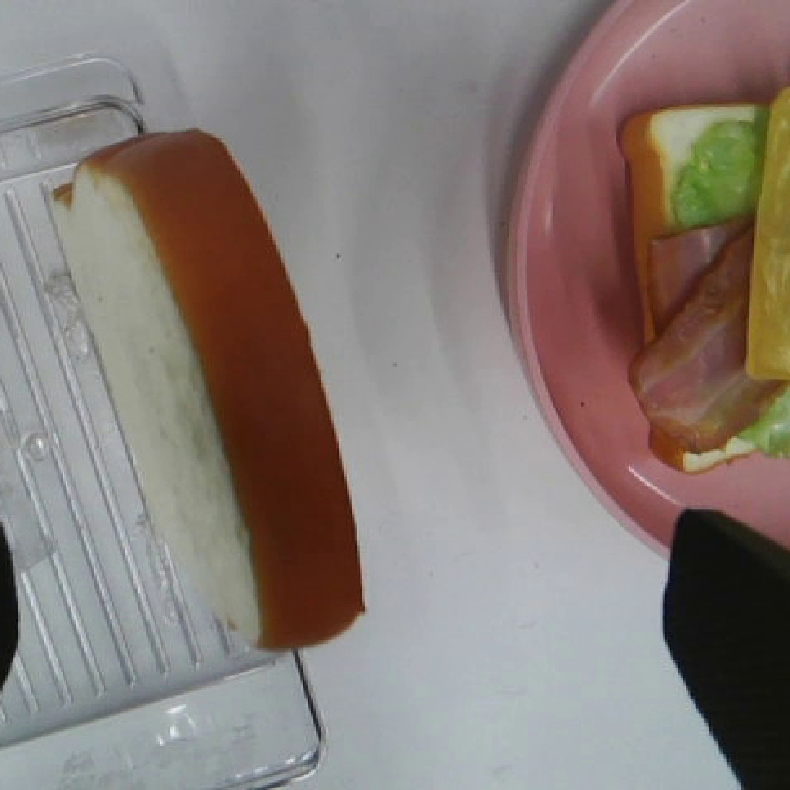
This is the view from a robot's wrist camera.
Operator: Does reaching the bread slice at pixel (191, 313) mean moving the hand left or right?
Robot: Left.
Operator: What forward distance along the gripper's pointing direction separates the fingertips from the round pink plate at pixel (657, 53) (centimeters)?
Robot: About 17 centimetres.
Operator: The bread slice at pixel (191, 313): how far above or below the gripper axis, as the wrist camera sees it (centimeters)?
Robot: Up by 3 centimetres.
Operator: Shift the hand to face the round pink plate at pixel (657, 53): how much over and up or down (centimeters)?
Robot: Right by 10 centimetres / up by 7 centimetres.
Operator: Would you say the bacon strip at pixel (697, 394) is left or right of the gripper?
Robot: Right.
